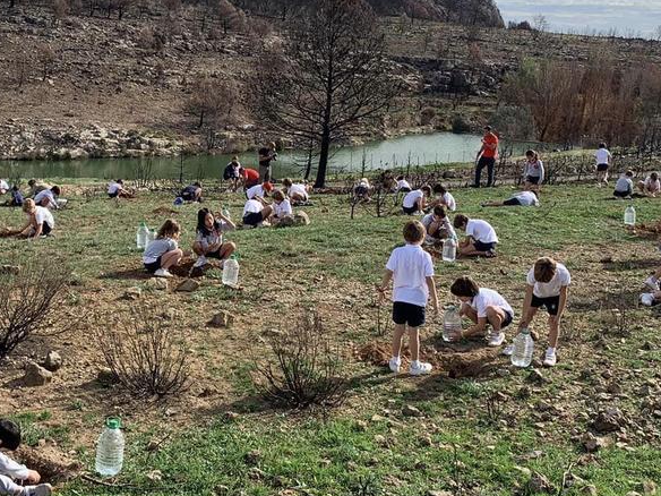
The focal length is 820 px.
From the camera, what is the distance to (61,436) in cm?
556

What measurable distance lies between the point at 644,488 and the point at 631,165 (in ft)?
74.4

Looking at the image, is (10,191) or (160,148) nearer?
(10,191)

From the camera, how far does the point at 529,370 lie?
7178 millimetres

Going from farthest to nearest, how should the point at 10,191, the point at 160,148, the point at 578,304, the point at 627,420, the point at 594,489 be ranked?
the point at 160,148 > the point at 10,191 > the point at 578,304 > the point at 627,420 > the point at 594,489

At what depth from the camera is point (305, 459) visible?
5427mm

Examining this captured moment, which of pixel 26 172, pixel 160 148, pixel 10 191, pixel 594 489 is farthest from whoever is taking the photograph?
pixel 160 148

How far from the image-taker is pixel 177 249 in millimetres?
10081

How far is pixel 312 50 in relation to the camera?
836 inches

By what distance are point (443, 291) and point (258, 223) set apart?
516cm

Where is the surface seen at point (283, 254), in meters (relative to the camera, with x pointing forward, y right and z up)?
(11.27, -0.65, -0.08)

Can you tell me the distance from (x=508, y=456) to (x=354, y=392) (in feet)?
4.62

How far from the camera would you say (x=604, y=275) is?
1066 cm

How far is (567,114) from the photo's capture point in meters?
42.9

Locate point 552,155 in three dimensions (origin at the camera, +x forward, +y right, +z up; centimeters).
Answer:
(3032, 792, 334)

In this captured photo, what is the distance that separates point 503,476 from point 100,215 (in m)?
11.8

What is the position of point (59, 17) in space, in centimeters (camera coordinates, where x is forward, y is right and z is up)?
(6057, -2069, 1759)

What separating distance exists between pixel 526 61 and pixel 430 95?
1416 centimetres

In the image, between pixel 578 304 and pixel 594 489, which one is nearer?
pixel 594 489

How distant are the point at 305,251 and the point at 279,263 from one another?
28.3 inches

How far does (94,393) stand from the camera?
6353mm

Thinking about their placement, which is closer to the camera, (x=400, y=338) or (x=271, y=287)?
(x=400, y=338)

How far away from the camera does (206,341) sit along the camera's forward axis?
7.67 metres
